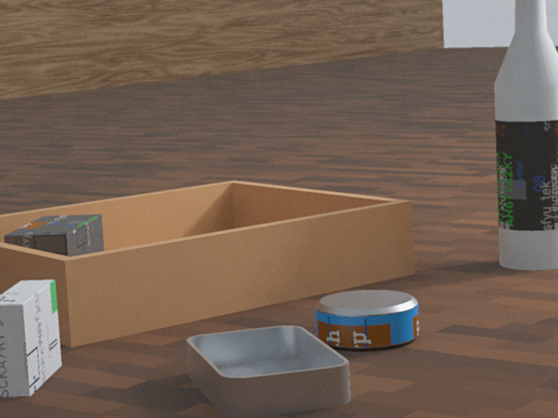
Q: distance between the can at x=367, y=320 and the box at x=28, y=337? No need to be exact. Reply in plain English. My estimate is 0.3 meters.
Tell me the distance from the camera to the tray at x=267, y=360. No need to be exact. Reply in plain English. About 1.2 meters from the camera.
Not the pixel distance, the real one: how far is the surface at x=335, y=333 from the surface at x=76, y=273? No need to be exact. Reply in plain English. Roughly 0.2 meters.
From where the camera stands, is the can at x=367, y=320 or the surface at x=508, y=58 closer? Reply in plain English. The can at x=367, y=320 is in front.
Estimate the distance between the camera and the box at x=28, y=337. No need to be exact. Reply in plain English. The camera is 1.1 meters from the box at x=28, y=337.
distance the tray at x=267, y=360 and the surface at x=0, y=280
No need to be exact. Reply in plain English. The distance is about 0.3 meters.
How far are the surface at x=72, y=157 and the surface at x=9, y=346 from each other? No need to be exact. Reply in plain English. I'd say 1.7 meters.
From this vantage point, how far off is the surface at x=335, y=333? No need to be exact. Reply in plain English. Its depth is about 1.2 meters.
